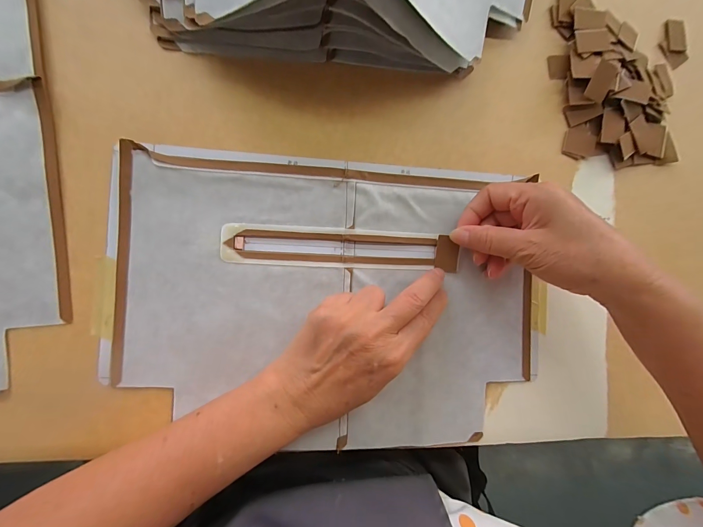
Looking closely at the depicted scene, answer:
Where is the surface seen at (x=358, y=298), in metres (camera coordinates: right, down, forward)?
(0.006, 0.027, 0.246)

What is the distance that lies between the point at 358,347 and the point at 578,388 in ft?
0.798

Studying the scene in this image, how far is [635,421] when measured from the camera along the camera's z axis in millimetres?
315

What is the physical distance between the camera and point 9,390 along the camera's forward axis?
0.801ft

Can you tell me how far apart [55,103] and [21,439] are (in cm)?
25.9

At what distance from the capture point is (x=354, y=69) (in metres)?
0.276

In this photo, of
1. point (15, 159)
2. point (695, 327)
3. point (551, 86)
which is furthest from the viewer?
point (551, 86)

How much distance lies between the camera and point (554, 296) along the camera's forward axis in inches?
11.89

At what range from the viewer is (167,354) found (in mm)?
258

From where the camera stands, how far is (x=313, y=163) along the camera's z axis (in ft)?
0.899

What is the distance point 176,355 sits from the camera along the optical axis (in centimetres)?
25.9

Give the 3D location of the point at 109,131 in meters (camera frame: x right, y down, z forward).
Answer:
(-0.190, -0.104, 0.251)

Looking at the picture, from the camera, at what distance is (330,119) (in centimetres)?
27.7

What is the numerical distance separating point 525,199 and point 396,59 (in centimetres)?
16.2

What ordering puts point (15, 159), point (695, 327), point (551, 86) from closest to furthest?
1. point (695, 327)
2. point (15, 159)
3. point (551, 86)

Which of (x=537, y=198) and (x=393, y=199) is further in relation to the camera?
(x=393, y=199)

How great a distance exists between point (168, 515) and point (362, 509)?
128 millimetres

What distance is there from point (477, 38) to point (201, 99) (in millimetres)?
236

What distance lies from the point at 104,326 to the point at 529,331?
0.365 metres

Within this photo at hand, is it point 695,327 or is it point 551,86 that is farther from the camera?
point 551,86

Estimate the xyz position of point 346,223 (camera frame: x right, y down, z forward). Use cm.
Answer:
(-0.4, -3.5, 27.4)

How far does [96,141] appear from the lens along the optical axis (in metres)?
0.249

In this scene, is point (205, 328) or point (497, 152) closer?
point (205, 328)
